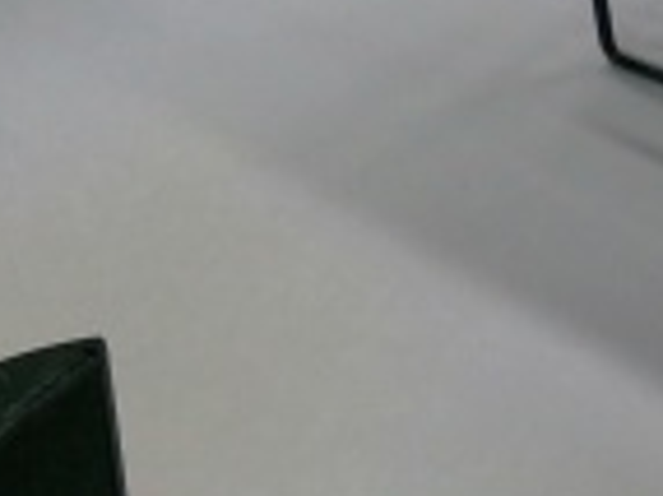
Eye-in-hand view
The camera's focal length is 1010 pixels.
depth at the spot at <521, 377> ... 216 mm
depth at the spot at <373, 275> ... 251 mm
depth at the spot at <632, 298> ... 221 mm
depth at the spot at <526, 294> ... 232 mm
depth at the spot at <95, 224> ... 299 mm
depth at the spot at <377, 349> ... 234 mm
